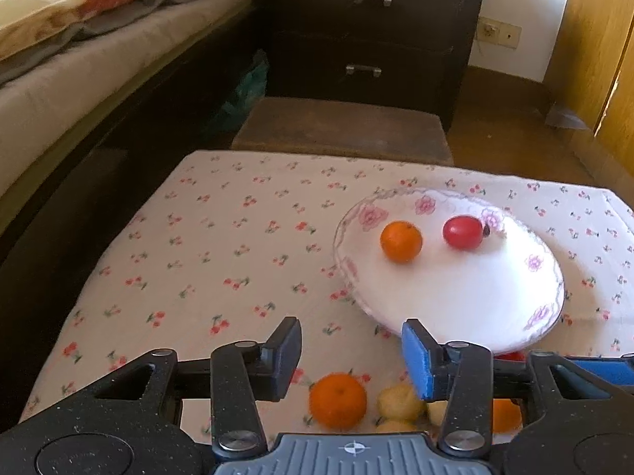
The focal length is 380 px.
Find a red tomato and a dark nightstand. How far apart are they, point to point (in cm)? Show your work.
Red tomato: pixel (463, 231), depth ≈ 32.0 cm
Dark nightstand: pixel (375, 30), depth ≈ 87.2 cm
Gap in the image plane ≈ 52.7 cm
Depth gap = 87.2 - 32.0 = 55.2 cm
Total distance = √(gap in the image plane² + depth gap²) = √(52.7² + 55.2²) = 76.3 cm
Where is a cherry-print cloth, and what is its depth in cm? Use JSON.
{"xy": [212, 251], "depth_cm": 30.3}
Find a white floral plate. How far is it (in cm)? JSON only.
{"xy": [463, 296], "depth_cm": 29.2}
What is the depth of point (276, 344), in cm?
11.2
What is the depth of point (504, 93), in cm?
133.2
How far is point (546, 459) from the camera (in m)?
0.051
